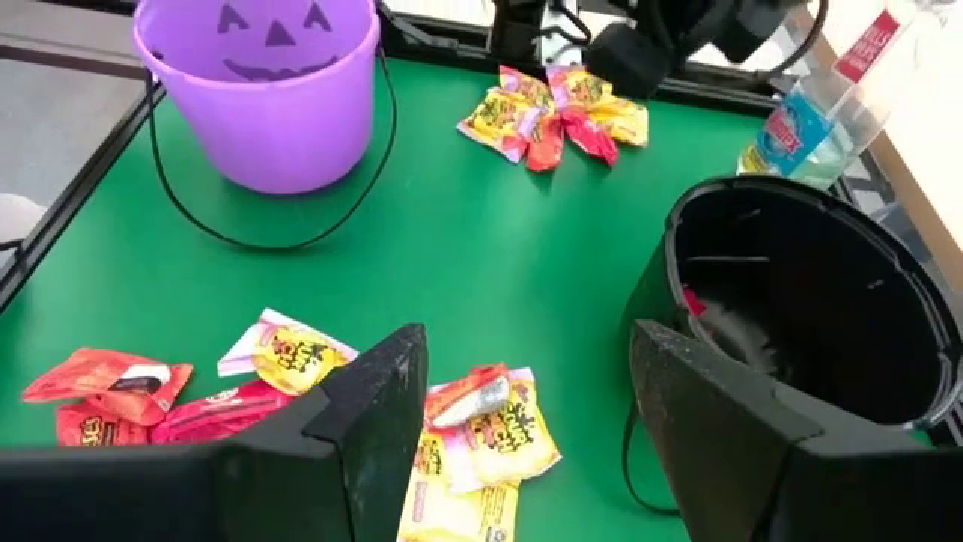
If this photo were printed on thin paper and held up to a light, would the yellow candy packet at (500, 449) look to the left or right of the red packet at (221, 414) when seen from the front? Right
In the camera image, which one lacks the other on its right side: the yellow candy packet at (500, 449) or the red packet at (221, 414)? The yellow candy packet
